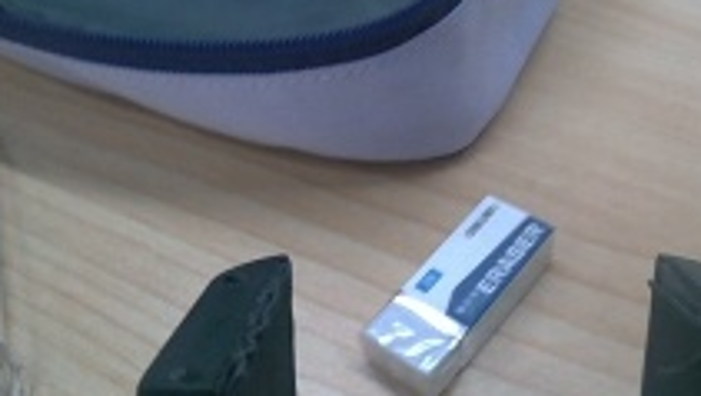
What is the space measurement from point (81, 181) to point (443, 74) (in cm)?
10.1

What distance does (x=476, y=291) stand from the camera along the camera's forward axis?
14.0 centimetres

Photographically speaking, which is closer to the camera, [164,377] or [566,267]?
[164,377]

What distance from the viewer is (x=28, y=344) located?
164mm

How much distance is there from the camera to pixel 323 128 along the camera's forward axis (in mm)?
167

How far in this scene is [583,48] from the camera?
203 mm

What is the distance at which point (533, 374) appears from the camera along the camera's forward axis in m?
0.137

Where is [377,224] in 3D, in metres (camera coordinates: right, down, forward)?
(0.007, 0.007, 0.171)

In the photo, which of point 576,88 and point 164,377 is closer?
point 164,377

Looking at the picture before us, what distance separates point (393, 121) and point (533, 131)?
0.135ft

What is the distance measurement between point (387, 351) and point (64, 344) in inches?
2.95

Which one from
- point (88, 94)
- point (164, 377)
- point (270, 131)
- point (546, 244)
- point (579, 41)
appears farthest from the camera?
point (88, 94)

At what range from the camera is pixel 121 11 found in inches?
9.22

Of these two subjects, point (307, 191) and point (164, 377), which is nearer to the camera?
point (164, 377)

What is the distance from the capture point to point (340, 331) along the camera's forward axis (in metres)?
0.152

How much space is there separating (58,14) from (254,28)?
6.2 cm

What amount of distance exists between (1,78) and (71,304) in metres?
0.102

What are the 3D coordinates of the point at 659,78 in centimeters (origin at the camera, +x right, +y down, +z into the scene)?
(8.2, -3.2, 18.9)

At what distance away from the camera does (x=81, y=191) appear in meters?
0.196

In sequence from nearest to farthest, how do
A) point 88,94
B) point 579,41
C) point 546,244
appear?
point 546,244 → point 579,41 → point 88,94

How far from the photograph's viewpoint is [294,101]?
0.162 metres

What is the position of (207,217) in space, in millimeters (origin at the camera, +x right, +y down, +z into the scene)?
(-35, 5, 181)

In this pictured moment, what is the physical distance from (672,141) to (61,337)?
150 mm
